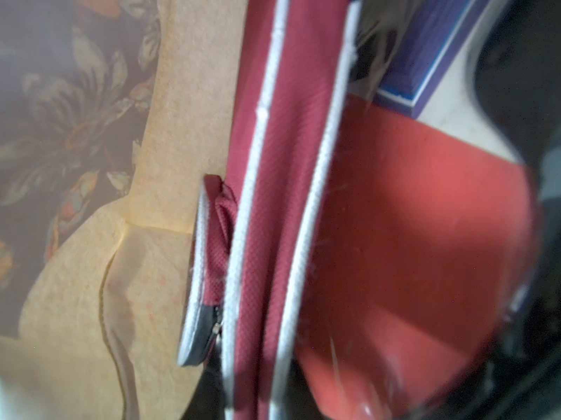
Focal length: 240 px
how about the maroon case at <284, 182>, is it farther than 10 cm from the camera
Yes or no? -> no
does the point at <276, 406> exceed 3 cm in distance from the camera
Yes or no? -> yes
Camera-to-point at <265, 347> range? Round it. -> ~7 cm
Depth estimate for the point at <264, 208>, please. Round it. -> ~7 cm
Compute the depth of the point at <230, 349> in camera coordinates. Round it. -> ~7 cm
